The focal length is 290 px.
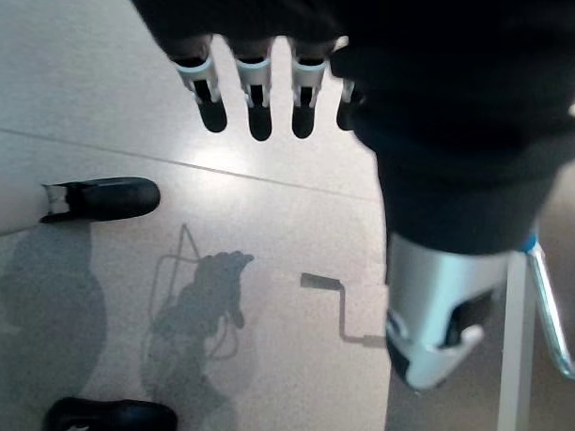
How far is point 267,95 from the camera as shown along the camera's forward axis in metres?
0.170

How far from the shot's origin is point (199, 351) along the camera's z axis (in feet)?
1.702

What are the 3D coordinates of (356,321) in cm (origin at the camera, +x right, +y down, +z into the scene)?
(13.9, 21.5, 58.1)

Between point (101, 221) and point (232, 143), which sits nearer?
point (101, 221)

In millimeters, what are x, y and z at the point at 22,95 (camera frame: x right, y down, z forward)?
(-461, -208, 530)

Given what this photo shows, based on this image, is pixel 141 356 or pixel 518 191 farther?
pixel 141 356

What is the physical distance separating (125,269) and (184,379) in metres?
0.222

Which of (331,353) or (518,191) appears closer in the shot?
(518,191)

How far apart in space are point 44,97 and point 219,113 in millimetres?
556

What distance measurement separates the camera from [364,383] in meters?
0.559

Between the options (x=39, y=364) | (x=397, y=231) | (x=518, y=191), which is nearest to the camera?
(x=518, y=191)

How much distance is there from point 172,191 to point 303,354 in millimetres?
399

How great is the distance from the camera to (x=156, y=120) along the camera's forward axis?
1.890 feet

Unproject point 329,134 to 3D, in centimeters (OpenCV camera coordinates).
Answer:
(8.9, -17.5, 64.7)

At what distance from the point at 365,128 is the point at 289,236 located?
52.1 centimetres

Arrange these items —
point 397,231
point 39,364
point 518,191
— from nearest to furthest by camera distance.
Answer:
point 518,191
point 397,231
point 39,364

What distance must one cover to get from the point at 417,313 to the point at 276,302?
493 mm

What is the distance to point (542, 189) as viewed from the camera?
64 millimetres

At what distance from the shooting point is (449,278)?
8.0cm

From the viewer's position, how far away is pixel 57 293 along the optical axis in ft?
1.644

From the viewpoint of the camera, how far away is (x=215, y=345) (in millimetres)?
526

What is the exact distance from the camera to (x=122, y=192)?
0.520 metres

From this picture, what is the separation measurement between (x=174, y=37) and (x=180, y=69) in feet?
0.150
